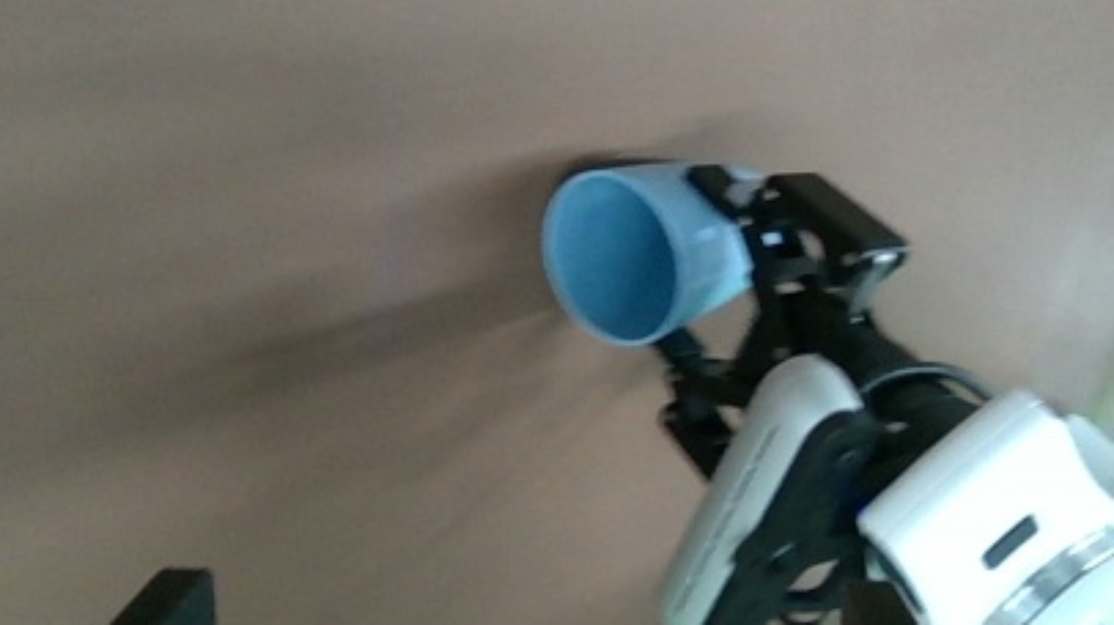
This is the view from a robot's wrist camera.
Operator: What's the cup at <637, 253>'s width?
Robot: Approximately 8.3 cm.
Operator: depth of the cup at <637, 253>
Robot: Approximately 49.0 cm.
